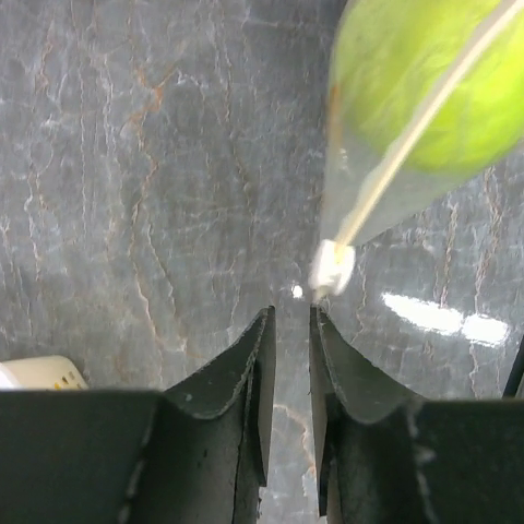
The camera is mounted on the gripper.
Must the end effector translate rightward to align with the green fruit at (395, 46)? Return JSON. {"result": true}
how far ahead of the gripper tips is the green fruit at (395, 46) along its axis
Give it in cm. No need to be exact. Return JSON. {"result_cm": 6}
